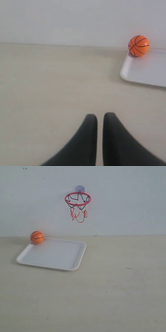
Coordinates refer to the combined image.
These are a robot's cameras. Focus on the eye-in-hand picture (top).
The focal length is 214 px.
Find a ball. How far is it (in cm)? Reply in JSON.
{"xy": [139, 46], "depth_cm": 59.6}
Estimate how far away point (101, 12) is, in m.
0.617
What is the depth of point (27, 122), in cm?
39.2
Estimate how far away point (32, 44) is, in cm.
69.2
